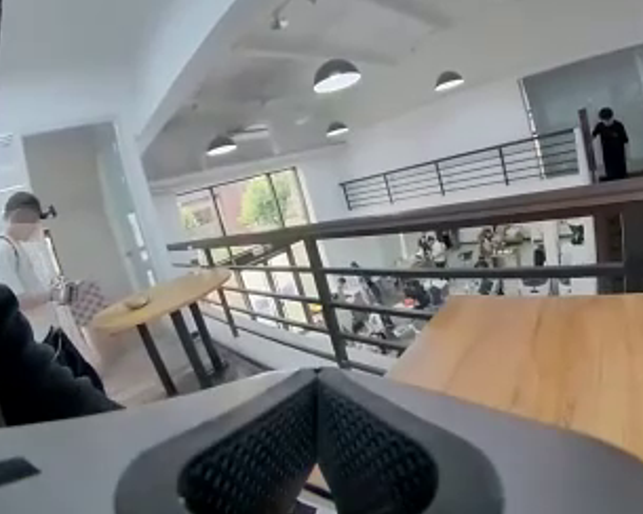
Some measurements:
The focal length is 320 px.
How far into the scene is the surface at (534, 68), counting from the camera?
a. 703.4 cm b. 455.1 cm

b.

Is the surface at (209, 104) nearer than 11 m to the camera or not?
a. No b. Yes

b.

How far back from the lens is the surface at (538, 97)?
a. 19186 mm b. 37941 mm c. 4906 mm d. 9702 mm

c.

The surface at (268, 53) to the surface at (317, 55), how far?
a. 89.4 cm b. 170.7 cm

a.

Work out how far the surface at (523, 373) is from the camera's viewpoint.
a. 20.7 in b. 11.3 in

a.

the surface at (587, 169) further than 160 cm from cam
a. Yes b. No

a.

